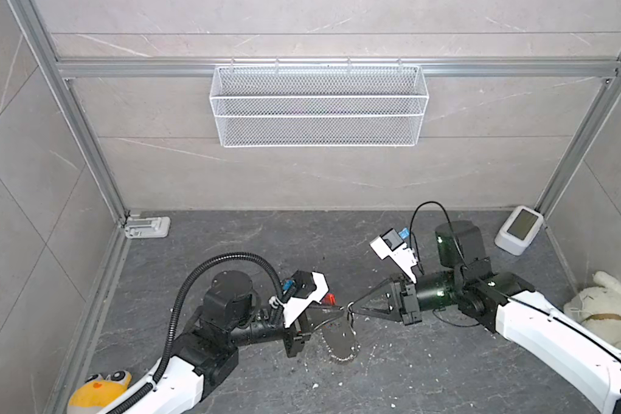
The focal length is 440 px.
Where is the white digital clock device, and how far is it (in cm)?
(524, 224), 114.9 cm
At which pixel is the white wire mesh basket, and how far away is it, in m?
(390, 113), 0.899 m
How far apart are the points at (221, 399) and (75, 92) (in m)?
0.751
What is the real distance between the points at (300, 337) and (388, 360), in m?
0.369
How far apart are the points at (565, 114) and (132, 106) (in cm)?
101.4
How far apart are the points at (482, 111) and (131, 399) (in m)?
0.952
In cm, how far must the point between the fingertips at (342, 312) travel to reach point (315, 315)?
6.4
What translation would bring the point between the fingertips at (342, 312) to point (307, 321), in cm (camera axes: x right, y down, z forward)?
-5.7, 0.6, -5.7
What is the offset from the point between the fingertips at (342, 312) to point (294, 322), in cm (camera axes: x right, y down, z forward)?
-7.6, 0.4, -7.0
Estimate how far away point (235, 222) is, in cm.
121.1
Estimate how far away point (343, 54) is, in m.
0.934
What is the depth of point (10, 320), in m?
0.820
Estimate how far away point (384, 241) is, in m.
0.697
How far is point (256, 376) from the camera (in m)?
0.929
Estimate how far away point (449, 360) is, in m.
0.956
